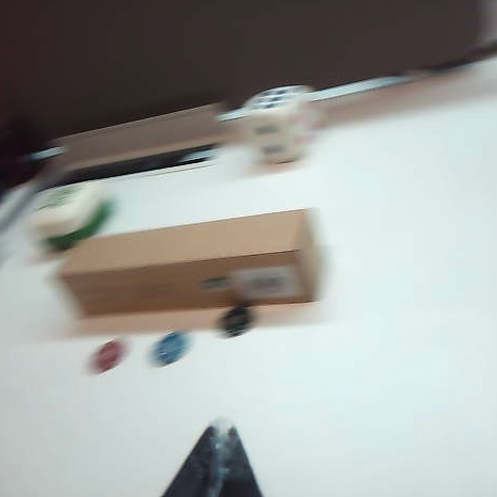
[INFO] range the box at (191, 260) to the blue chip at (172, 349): 92 millimeters
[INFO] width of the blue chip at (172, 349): 43 millimeters
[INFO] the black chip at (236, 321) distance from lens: 483 millimeters
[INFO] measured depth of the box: 473 millimeters
